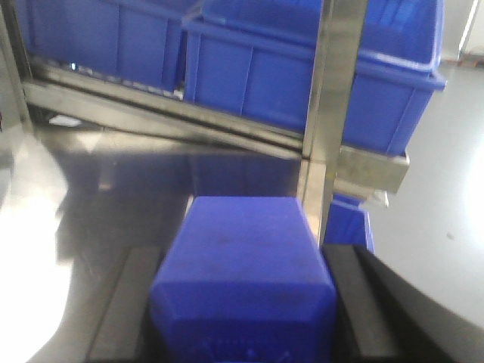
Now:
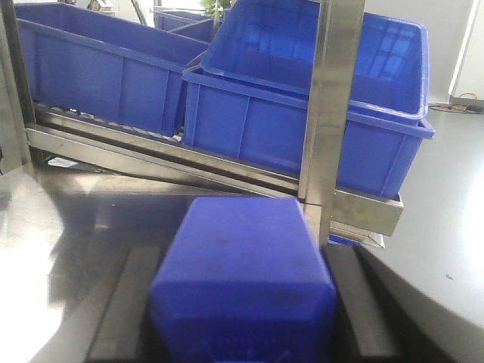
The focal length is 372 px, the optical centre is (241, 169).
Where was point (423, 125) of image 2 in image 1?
[434, 77]
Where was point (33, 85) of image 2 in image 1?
[27, 39]
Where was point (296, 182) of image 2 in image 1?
[301, 139]
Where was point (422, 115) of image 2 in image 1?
[434, 66]
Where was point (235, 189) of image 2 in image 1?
[238, 147]
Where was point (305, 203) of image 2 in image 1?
[310, 159]
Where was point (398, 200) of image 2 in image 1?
[404, 156]
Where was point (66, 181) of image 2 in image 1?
[67, 139]
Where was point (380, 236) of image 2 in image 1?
[385, 193]
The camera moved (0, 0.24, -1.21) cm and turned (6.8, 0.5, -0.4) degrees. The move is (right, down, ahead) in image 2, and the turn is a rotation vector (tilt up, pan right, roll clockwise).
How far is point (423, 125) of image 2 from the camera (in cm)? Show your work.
In image 1: (434, 77)
Lens distortion: small
With the camera's turn undone = (434, 77) rotated by (-6.8, -0.5, 0.4) degrees = (426, 124)
Shift in x = 426 - 423 = 3 px, too small to triangulate
Depth ≈ 66.9 cm
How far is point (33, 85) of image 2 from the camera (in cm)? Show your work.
In image 1: (27, 39)
Lens distortion: small
With the camera's turn undone = (27, 39) rotated by (-6.8, -0.5, 0.4) degrees = (31, 85)
Shift in x = 31 - 33 = -2 px, too small to triangulate
Depth ≈ 82.9 cm
